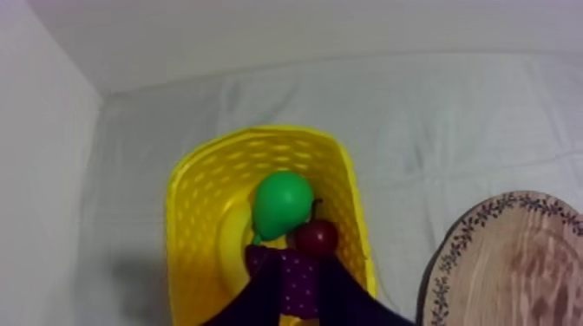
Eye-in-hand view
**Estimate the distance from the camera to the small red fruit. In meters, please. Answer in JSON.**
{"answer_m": 0.361}

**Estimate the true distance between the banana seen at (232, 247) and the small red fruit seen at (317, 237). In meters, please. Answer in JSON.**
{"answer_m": 0.104}

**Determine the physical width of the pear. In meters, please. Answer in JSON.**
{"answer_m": 0.070}

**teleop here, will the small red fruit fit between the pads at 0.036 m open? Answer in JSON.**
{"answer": false}

